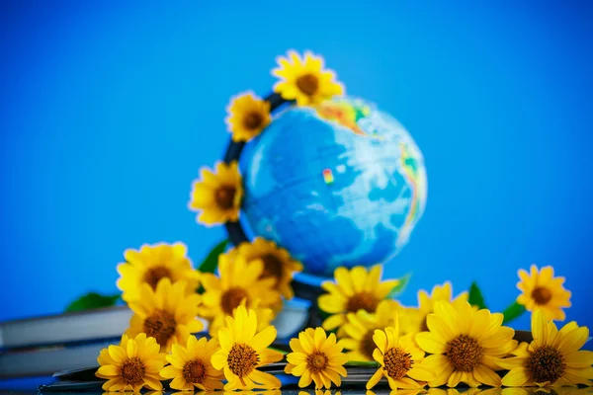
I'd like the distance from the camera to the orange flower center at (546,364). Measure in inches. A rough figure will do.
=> 20 inches.
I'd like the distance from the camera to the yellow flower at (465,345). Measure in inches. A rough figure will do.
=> 21 inches.
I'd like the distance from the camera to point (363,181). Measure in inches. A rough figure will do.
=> 27 inches.
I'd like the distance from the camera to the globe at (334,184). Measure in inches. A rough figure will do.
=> 27 inches.
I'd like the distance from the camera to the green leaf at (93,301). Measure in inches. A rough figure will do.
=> 30 inches.
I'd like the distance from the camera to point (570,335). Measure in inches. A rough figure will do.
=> 20 inches.
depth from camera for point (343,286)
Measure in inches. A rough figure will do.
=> 26 inches.
